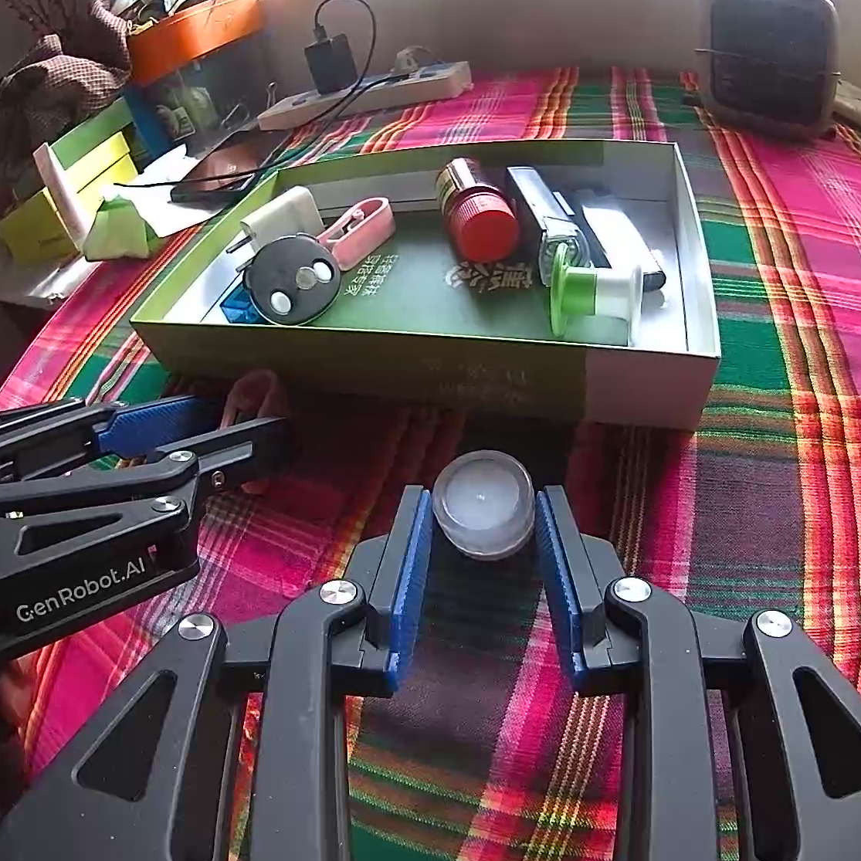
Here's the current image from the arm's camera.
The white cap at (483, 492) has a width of 2.5 centimetres.
